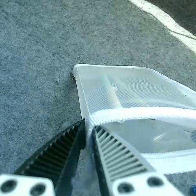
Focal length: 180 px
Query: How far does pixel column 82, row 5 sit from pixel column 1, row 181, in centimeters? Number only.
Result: 34.7
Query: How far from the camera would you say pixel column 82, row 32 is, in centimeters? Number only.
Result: 33.6
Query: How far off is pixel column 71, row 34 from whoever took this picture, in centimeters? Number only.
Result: 33.2
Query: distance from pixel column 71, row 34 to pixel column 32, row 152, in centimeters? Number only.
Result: 21.1
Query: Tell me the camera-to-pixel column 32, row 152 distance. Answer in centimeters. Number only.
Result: 27.1
